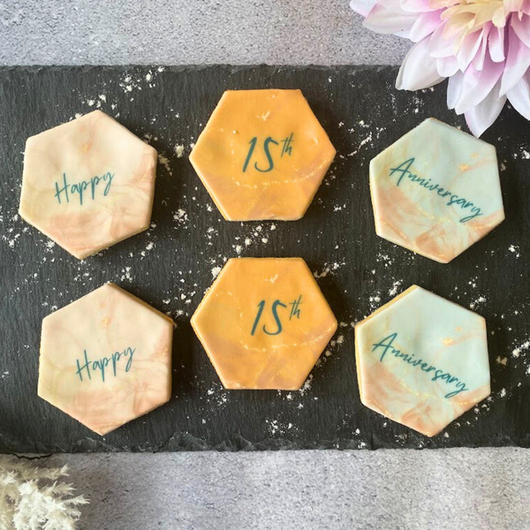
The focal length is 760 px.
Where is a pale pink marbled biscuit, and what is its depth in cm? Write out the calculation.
Pixel: (100, 342)
Edge pixels: (71, 416), (140, 301)
Apparent size = √((140 - 71)² + (416 - 301)²) = 134 px
Real size ≈ 6.0 cm
Depth = focal length × real size / apparent size = 760 × 6.0 / 134 = 34.0 cm
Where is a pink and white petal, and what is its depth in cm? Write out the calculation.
Pixel: (486, 111)
Edge pixels: (471, 131), (500, 80)
Apparent size = √((500 - 471)² + (131 - 80)²) = 59 px
Real size ≈ 2.6 cm
Depth = focal length × real size / apparent size = 760 × 2.6 / 59 = 33.5 cm
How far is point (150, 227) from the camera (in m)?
0.351
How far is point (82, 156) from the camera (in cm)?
34.6
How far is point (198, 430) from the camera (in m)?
0.349
